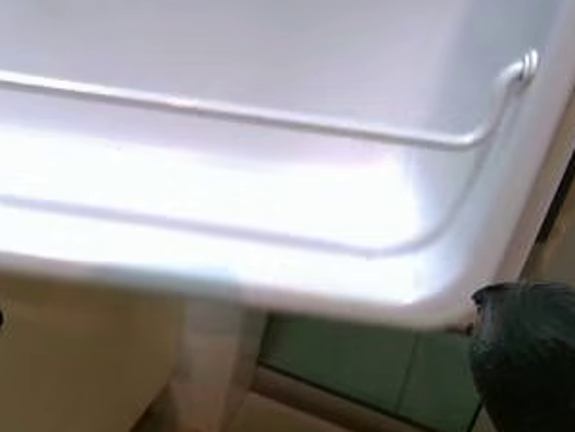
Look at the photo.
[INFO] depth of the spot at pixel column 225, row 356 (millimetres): 966
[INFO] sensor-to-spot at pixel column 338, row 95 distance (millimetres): 269
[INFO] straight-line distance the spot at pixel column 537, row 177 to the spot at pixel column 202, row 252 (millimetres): 99
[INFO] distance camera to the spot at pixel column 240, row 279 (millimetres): 239
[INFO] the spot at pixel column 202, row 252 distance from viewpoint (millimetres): 243
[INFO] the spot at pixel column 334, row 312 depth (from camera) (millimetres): 243
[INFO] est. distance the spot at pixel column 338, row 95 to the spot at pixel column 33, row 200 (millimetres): 108
